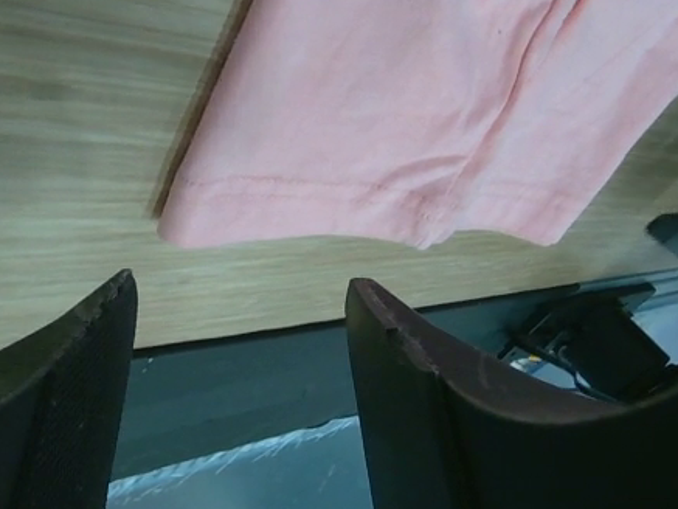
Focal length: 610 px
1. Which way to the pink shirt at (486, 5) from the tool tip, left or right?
Right
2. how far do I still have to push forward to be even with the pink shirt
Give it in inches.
3.0 inches
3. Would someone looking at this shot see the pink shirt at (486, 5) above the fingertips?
Yes
